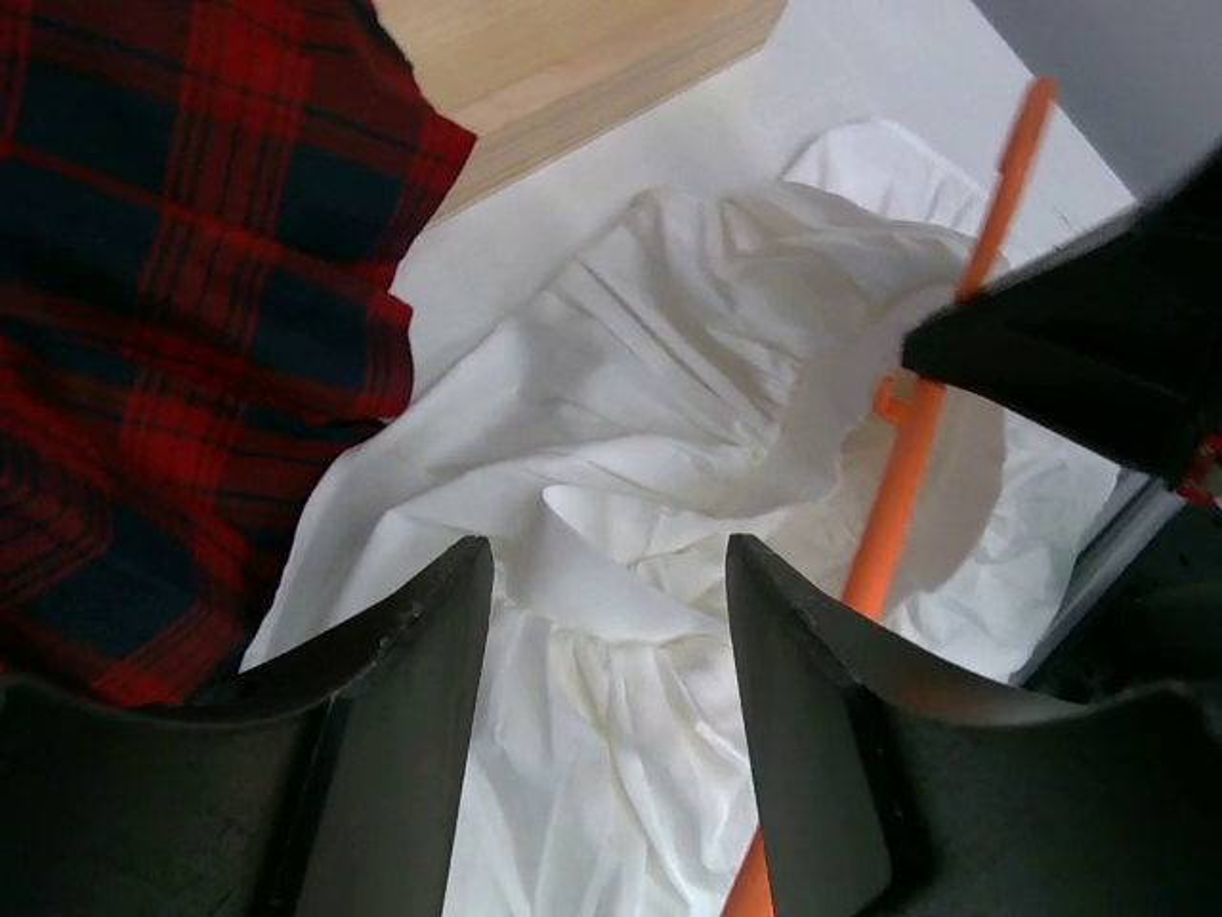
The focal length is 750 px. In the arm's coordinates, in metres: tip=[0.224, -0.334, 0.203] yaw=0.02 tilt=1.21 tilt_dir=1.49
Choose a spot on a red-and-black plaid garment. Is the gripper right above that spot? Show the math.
Red-and-black plaid garment: pixel (222, 170)
Going straight down, the gripper lands at: (524, 619)
Gap right in the picture ≈ -0.115 m
Gap up in the picture ≈ 0.152 m
Picture right, in the arm's axes = (cos(yaw), sin(yaw)) = (cos(0.02), sin(0.02)) = (1.000, 0.020)
Picture up, in the arm's axes = (-sin(yaw), cos(yaw)) = (-0.020, 1.000)
Move = gap right × picture right + gap up × picture up = -0.115 × (1.000, 0.020) + 0.152 × (-0.020, 1.000) = (-0.118, 0.150) m
Target = tip + move = (0.224, -0.334) + (-0.118, 0.150) = (0.106, -0.184) m
Length of the move = √((-0.118)² + 0.150²) = 0.191 m
Lined up (within 0.02 m)? 0.191 ≥ 0.02, so no
